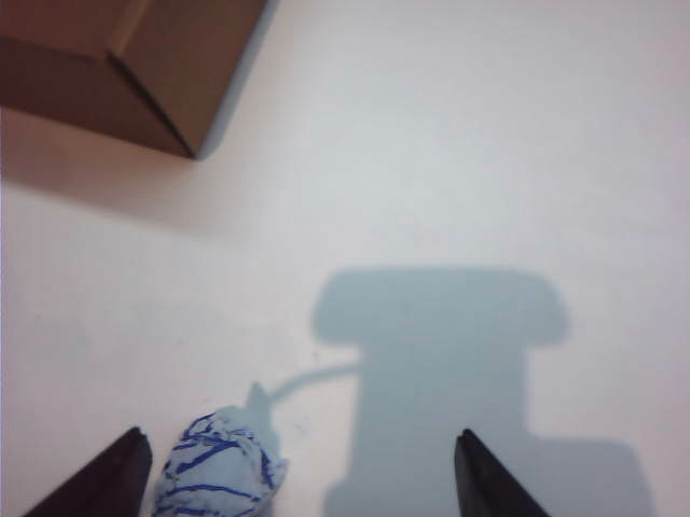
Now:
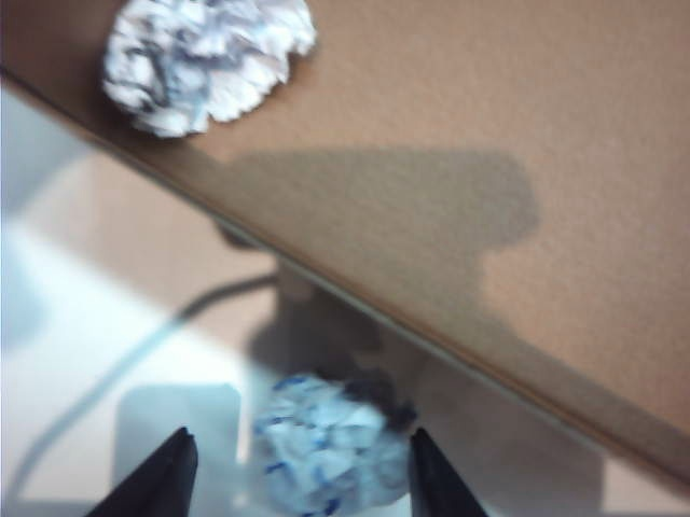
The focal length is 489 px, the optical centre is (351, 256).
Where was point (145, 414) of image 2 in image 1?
out of view
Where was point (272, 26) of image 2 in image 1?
out of view
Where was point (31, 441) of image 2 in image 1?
out of view
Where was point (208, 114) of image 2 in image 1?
out of view
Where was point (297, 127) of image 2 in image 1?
out of view
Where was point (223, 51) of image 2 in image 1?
out of view
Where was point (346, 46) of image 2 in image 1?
out of view
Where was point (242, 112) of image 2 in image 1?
out of view
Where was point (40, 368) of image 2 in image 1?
out of view
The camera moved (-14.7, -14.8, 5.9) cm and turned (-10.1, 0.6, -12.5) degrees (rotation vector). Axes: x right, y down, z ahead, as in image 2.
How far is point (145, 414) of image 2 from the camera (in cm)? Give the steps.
Match in image 1: out of view, so can't triangulate
Depth ≈ 12.7 cm
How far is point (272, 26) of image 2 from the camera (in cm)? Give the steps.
Match in image 1: out of view, so can't triangulate
Depth ≈ 11.8 cm
